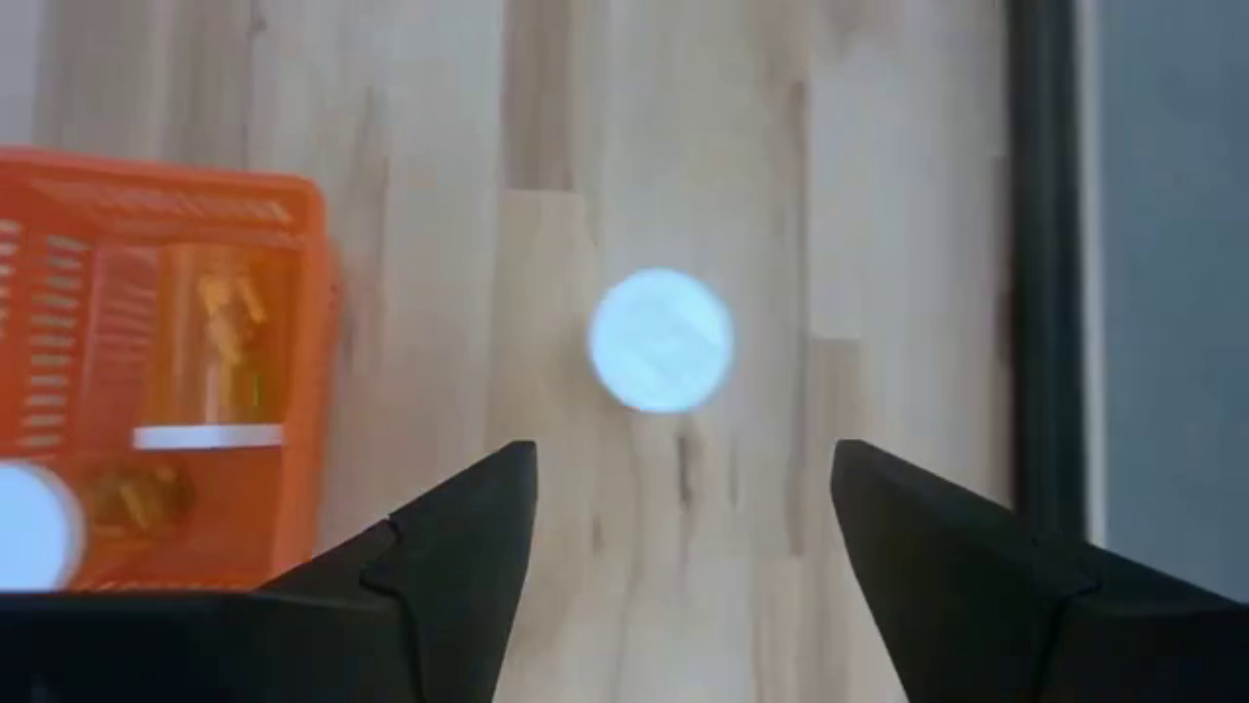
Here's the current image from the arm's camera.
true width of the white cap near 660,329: 1.7 inches
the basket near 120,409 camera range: 9.2 inches
